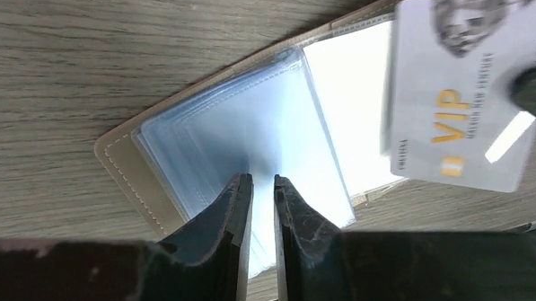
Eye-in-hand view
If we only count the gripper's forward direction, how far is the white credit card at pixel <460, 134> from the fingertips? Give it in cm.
~1.4 cm.

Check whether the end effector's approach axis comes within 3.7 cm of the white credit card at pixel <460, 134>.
No.

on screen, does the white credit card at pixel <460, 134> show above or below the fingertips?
Above.

